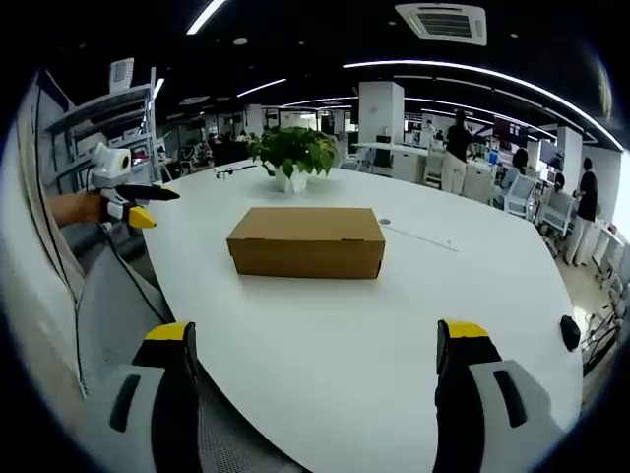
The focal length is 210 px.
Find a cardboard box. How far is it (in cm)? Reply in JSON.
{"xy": [293, 241], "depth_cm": 36.3}
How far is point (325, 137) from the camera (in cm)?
80.3
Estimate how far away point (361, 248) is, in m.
0.361
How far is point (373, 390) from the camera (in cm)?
20.3
